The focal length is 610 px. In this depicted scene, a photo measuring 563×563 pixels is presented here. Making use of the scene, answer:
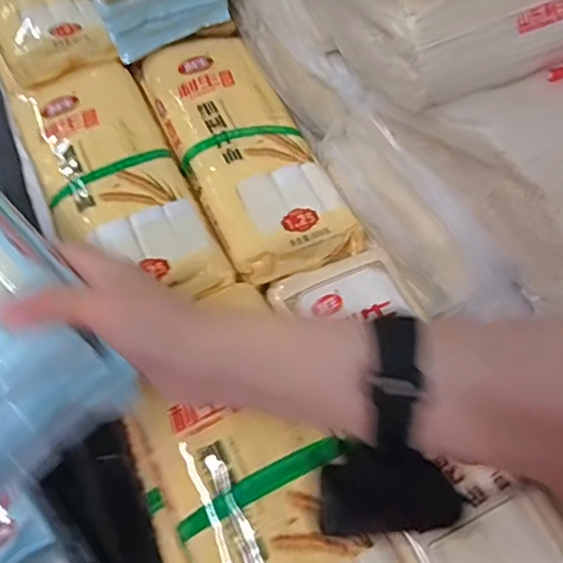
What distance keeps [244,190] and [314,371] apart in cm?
24.0

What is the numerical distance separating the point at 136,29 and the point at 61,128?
0.374 ft

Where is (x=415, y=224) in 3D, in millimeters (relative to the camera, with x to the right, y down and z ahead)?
(98, -45, 455)

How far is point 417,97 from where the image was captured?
0.39 metres

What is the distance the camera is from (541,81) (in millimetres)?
387

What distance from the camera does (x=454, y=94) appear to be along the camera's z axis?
1.253 ft

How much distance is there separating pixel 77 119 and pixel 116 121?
1.44 inches

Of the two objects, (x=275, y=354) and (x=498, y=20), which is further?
(x=498, y=20)

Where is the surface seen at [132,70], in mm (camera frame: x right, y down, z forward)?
(-151, -216, 587)

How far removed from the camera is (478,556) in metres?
0.41

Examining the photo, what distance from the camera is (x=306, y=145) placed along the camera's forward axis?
0.54 m

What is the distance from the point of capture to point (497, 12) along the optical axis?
362mm

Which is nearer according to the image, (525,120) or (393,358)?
(393,358)

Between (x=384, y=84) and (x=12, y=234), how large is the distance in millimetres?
258

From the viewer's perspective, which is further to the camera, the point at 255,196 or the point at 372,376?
the point at 255,196

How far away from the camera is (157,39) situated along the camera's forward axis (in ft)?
1.77

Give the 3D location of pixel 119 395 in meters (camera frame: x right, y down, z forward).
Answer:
(-0.092, 0.062, 0.353)

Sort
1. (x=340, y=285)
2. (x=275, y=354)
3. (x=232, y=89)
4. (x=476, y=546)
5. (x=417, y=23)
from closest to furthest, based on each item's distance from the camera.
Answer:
(x=275, y=354) < (x=417, y=23) < (x=476, y=546) < (x=340, y=285) < (x=232, y=89)

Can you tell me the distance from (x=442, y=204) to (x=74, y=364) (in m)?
0.26

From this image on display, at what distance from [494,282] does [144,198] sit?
0.27 m

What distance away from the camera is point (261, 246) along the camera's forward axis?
479 millimetres

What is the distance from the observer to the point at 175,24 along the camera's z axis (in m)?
0.54

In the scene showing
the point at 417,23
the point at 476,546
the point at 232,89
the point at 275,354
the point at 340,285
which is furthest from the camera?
the point at 232,89
